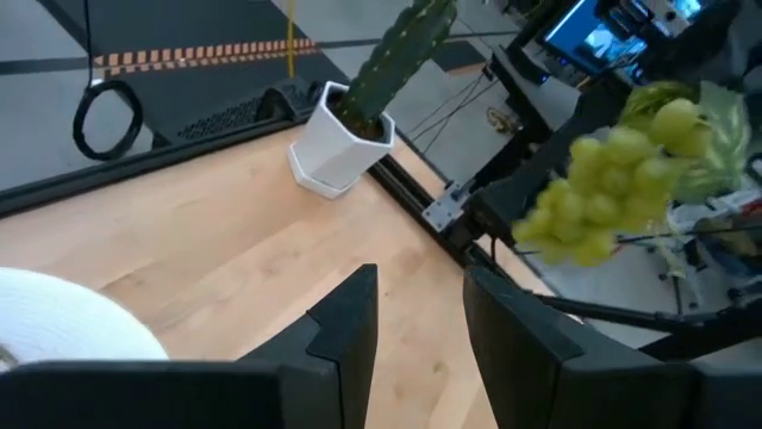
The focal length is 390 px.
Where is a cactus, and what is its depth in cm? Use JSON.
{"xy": [419, 31], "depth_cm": 47.1}
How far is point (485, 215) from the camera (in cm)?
68.3
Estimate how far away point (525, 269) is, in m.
0.859
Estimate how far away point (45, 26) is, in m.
1.608
